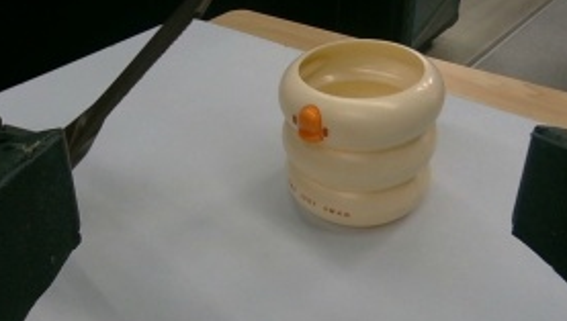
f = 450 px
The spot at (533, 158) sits 9 centimeters from the camera.
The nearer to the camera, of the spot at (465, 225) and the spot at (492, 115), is the spot at (465, 225).
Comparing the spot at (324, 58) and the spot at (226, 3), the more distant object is the spot at (226, 3).
